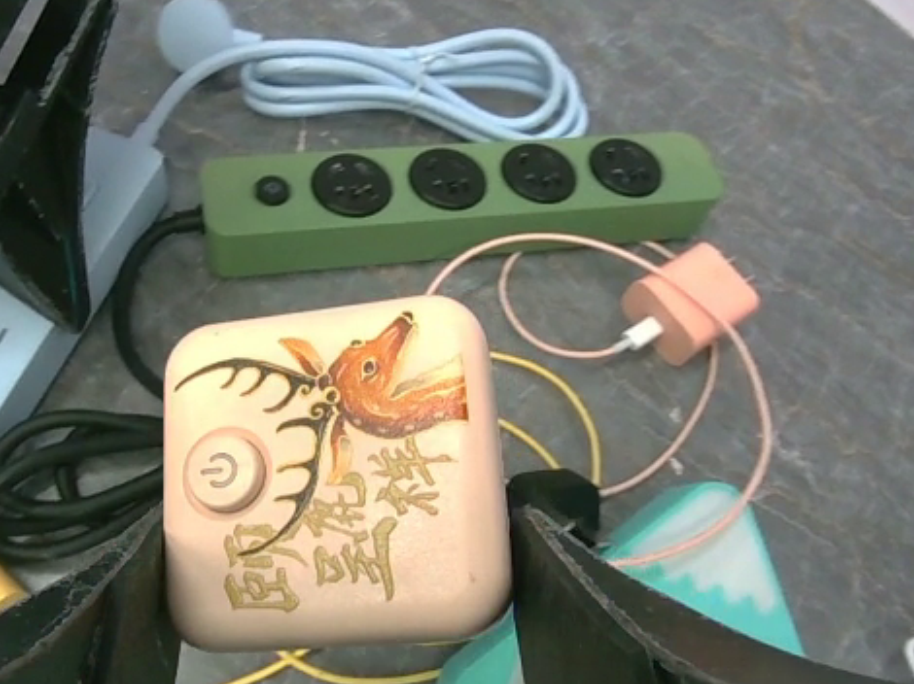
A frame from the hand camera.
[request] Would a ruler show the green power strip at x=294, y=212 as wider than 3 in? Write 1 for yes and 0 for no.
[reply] 0
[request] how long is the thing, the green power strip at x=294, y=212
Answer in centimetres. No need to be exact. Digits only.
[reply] 25
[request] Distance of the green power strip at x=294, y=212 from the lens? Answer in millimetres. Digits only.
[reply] 330
